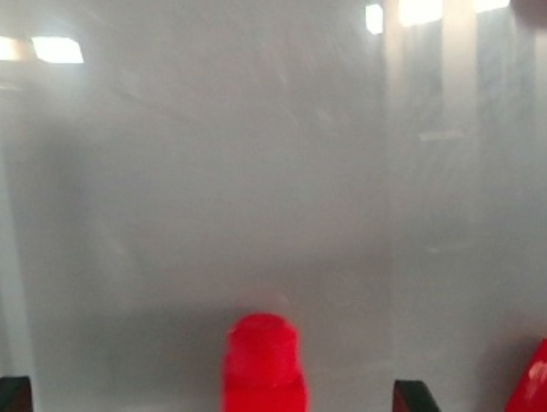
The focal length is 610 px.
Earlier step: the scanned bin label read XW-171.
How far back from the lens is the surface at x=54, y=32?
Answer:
22.1 cm.
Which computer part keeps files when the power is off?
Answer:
The storage drive
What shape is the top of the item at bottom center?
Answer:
Rounded, like a dome
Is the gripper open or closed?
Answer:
The gripper looks open, with its dark tips apart.
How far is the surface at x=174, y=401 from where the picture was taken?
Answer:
25.7 cm.
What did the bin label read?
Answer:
XW-171
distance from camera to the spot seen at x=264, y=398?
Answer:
22.3 cm.
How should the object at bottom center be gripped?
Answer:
Gently, from both sides
